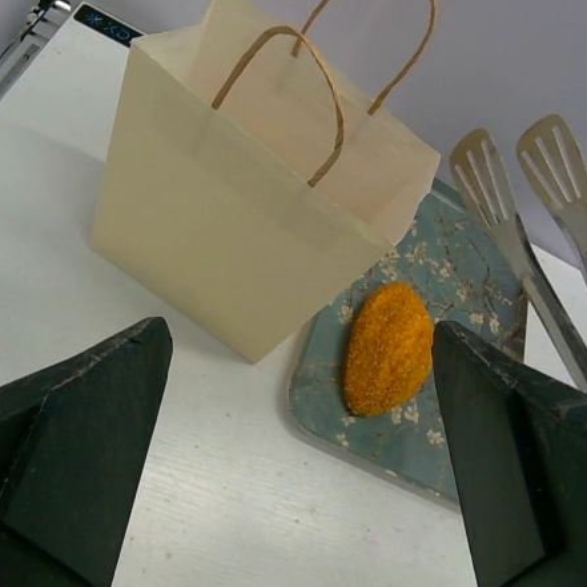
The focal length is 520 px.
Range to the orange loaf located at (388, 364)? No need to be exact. Approximately 565 millimetres.
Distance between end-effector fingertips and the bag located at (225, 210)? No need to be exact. Approximately 254 millimetres.
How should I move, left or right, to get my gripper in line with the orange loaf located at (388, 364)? Hmm, right.
